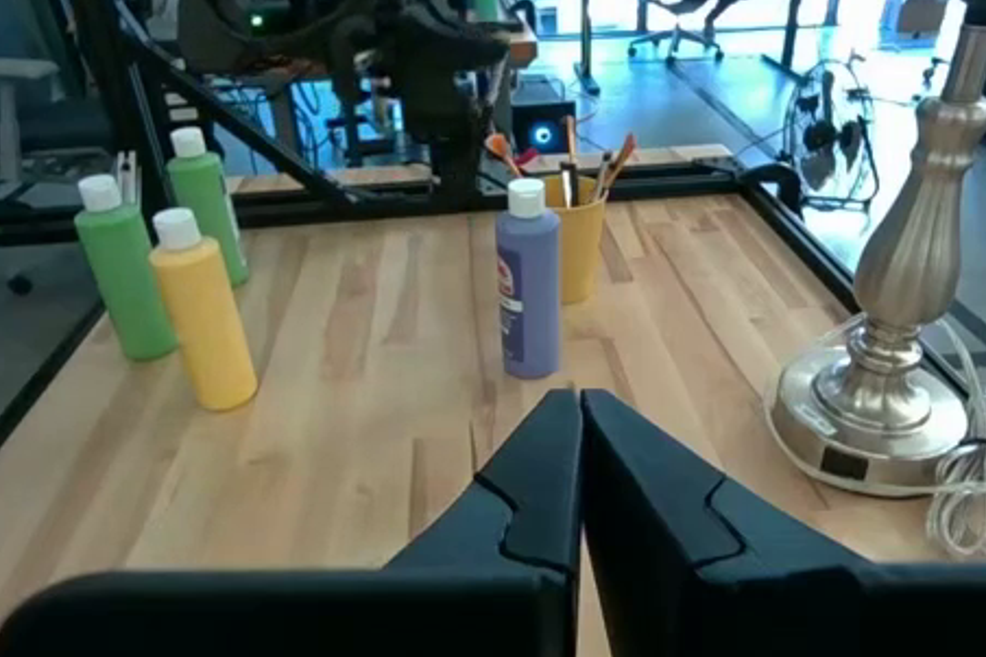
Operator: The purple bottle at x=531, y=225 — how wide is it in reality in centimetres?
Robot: 4.6 centimetres.
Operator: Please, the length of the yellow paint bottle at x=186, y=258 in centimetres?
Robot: 16.2 centimetres.
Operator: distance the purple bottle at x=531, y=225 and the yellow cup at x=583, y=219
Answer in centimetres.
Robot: 12.5 centimetres.
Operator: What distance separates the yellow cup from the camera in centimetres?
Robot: 64.1 centimetres.
